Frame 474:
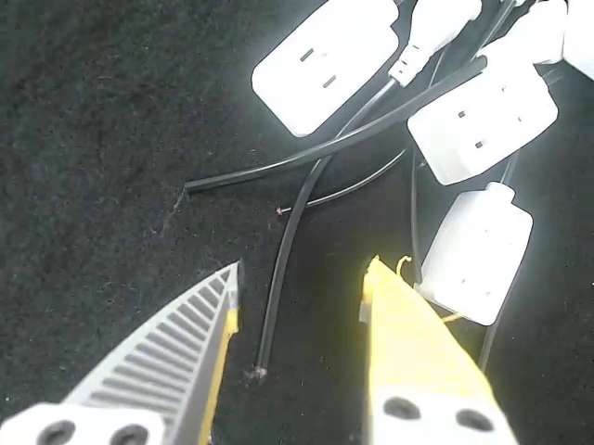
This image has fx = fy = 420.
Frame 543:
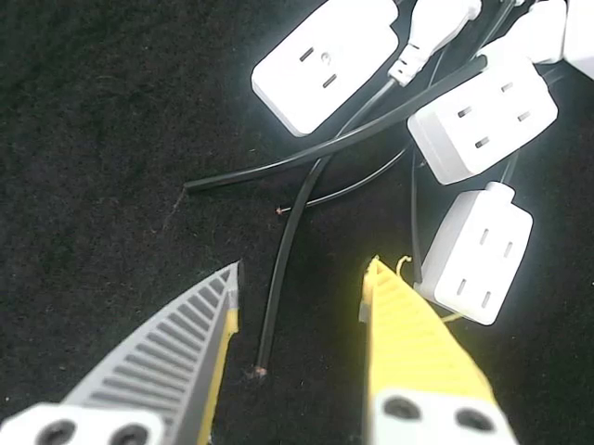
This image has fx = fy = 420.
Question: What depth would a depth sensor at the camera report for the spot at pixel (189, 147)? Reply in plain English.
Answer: 0.161 m, roughly.

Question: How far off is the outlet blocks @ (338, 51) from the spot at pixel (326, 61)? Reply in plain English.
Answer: About 0.005 m, straight-line.

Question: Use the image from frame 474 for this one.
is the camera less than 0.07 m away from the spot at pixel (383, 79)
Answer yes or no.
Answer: no

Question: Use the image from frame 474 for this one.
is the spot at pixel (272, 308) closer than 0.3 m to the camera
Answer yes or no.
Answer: yes

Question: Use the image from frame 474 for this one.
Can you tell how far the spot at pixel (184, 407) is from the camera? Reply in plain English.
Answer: It's about 0.077 m away.

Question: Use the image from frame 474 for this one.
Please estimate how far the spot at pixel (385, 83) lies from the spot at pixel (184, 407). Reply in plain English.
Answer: Just about 0.137 m.

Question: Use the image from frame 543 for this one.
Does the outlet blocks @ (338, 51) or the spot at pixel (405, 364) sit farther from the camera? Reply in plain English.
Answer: It's the outlet blocks @ (338, 51).

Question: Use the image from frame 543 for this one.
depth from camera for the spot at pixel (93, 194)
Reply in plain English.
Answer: Depth: 0.158 m.

